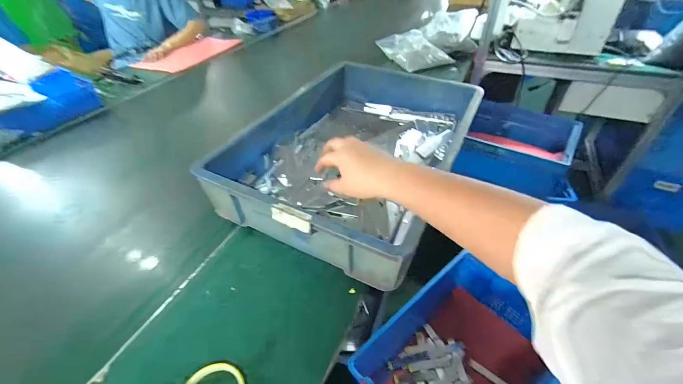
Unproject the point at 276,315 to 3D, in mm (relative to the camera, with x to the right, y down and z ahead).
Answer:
(-105, 199, 483)

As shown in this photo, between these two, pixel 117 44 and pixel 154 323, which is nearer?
pixel 154 323

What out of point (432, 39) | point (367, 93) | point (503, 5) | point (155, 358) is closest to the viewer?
point (155, 358)

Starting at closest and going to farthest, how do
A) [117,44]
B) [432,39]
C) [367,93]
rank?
[367,93] → [432,39] → [117,44]

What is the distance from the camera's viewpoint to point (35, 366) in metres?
0.660

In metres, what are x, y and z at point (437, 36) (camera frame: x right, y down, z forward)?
(0.448, -0.727, 1.401)

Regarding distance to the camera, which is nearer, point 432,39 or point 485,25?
point 485,25

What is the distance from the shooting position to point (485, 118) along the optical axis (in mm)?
1628

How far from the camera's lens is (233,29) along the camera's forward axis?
181.1cm

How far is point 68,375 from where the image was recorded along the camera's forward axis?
0.708 meters

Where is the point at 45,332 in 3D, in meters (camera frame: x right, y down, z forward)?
(-0.677, 0.320, 0.686)

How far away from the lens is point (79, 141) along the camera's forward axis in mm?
1018

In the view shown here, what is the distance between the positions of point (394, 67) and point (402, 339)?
3.589ft

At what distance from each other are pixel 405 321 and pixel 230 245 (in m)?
0.840

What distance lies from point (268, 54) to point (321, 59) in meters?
0.334

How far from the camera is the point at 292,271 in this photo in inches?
20.92

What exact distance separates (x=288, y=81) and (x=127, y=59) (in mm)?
1033

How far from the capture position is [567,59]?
1.357 m

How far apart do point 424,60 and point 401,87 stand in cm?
44.4

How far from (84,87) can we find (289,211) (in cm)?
103.0

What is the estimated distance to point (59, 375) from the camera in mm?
692

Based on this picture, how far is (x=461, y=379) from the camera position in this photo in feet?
3.413

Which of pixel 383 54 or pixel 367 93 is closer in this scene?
pixel 367 93
